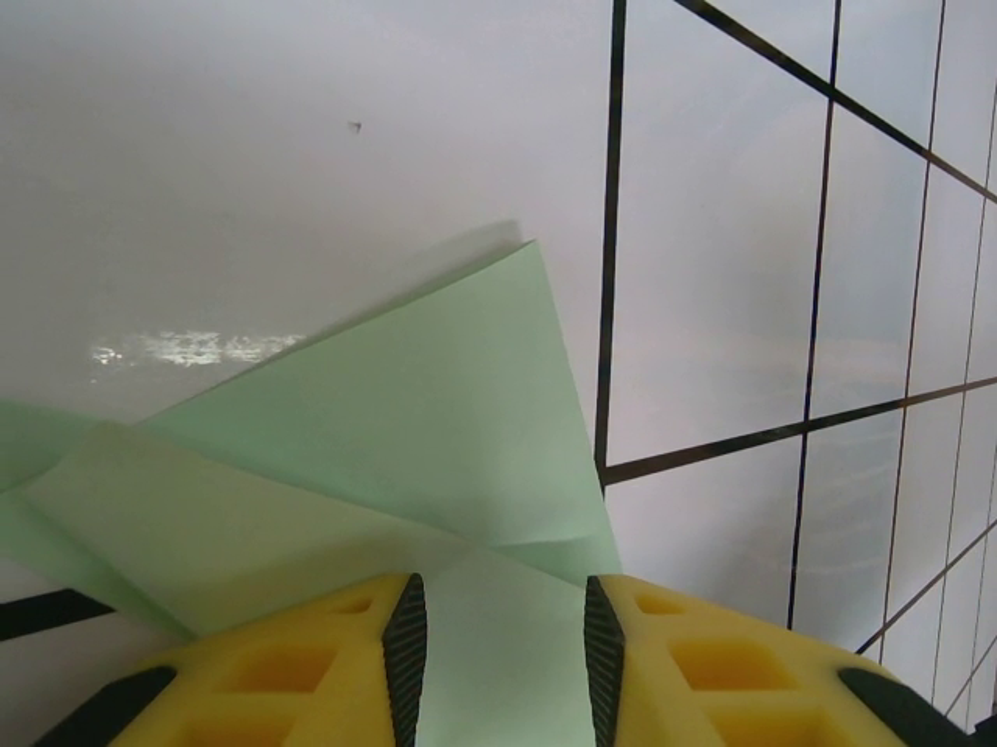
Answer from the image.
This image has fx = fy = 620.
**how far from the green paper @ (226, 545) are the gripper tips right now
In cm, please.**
4.1

